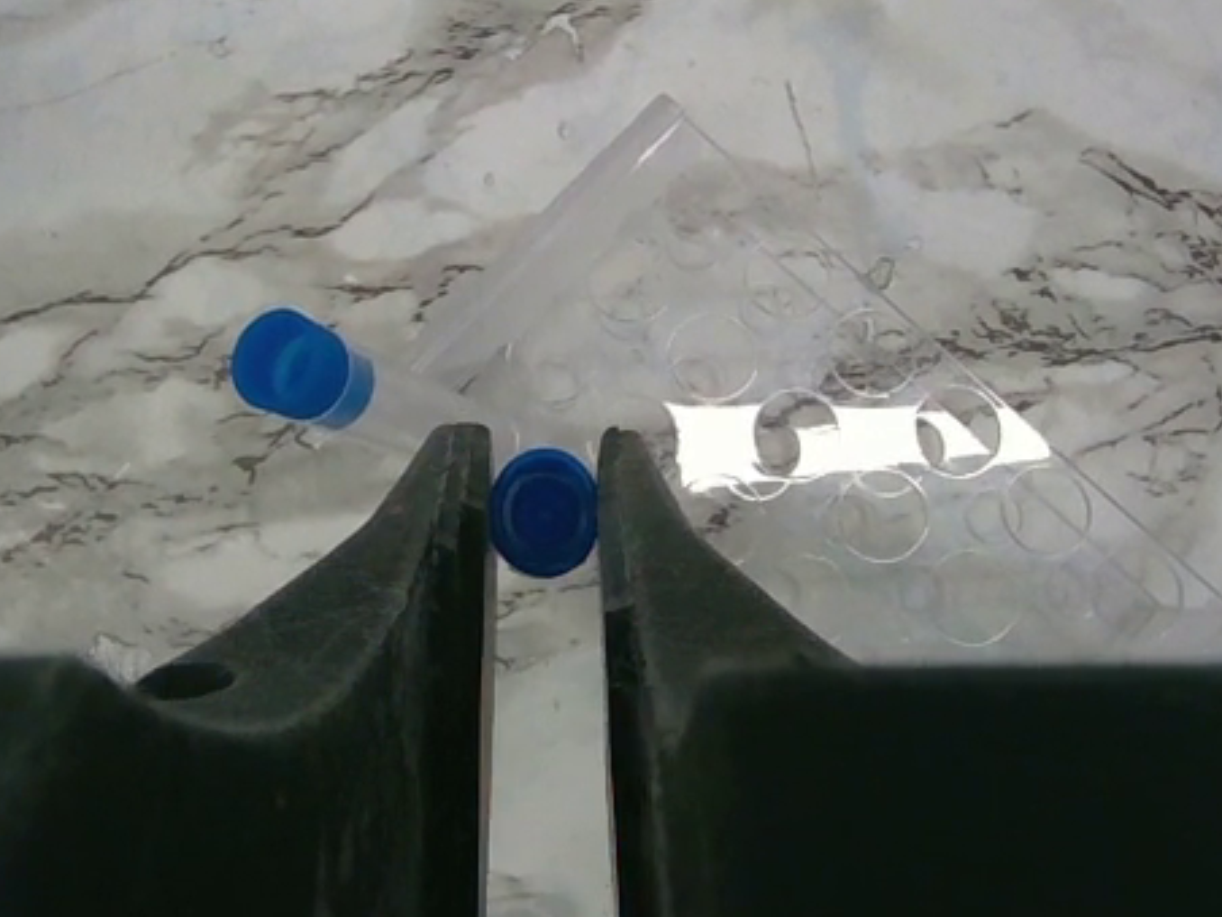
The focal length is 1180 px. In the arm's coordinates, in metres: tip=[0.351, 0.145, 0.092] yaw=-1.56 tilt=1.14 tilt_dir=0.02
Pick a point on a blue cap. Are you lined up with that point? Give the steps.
Blue cap: at (547, 490)
Spot straight below the gripper: (549, 456)
Error right in the image: about 0.001 m
Error up in the image: about -0.007 m
Image right, in the arm's axes = (cos(yaw), sin(yaw)) = (cos(-1.56), sin(-1.56)) = (0.011, -1.000)
Image up, in the arm's axes = (-sin(yaw), cos(yaw)) = (1.000, 0.011)
Move = error right * image right + error up * image up = 0.001 * (0.011, -1.000) + (-0.007) * (1.000, 0.011) = (-0.007, -0.001) m
Goal = tip + move = (0.351, 0.145) + (-0.007, -0.001) = (0.344, 0.144) m
Distance to move = sqrt((-0.007)^2 + (-0.001)^2) = 0.007 m
Lined up (within 0.02 m)? 0.007 < 0.02, so yes
